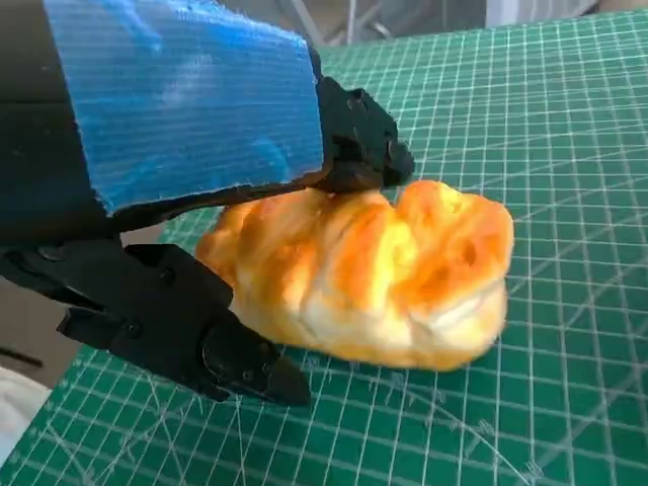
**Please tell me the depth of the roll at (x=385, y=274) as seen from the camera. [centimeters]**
It's roughly 11.1 cm from the lens.

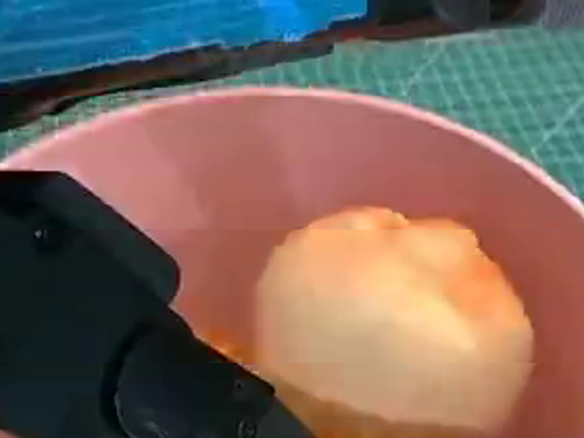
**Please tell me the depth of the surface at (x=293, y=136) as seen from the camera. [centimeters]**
It's roughly 25.8 cm from the lens.

